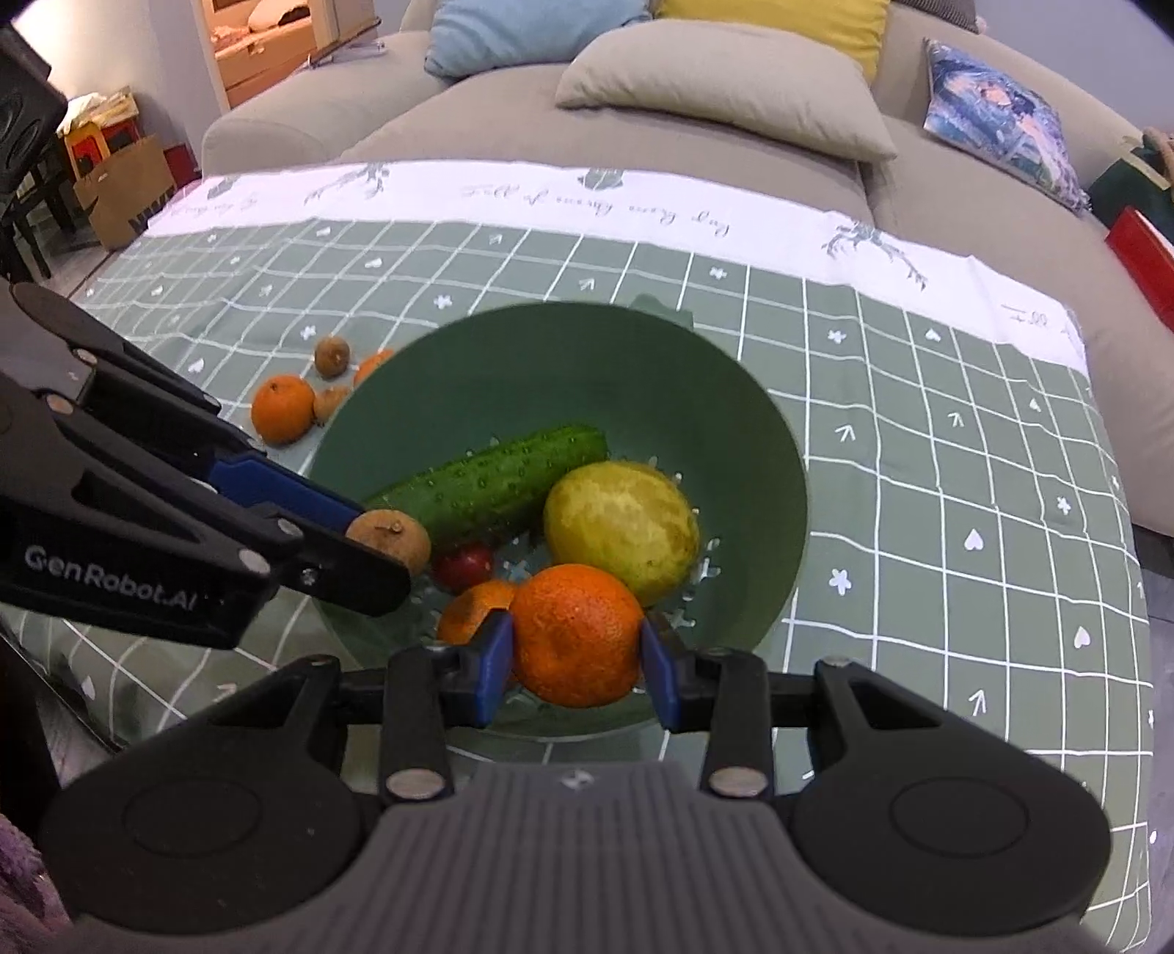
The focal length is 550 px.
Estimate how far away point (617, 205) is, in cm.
47.3
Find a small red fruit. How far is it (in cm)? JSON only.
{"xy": [464, 566], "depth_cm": 24.0}
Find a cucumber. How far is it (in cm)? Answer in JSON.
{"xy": [492, 481], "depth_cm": 23.5}
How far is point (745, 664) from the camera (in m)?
0.097
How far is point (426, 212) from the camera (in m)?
0.477
